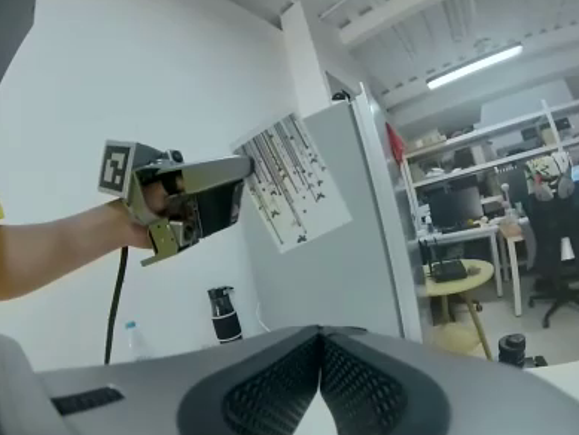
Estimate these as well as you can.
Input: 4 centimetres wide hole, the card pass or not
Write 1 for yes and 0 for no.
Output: 0
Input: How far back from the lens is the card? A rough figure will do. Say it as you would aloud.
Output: Twenty-four centimetres
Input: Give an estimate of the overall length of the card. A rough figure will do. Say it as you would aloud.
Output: Thirteen centimetres
